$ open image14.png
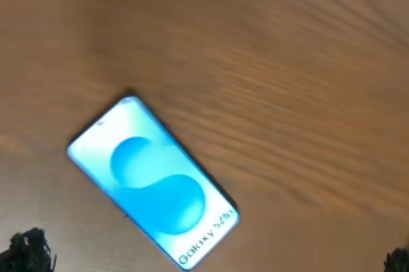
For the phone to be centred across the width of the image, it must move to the right.
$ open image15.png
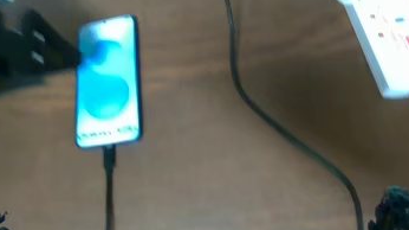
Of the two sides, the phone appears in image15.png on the left.
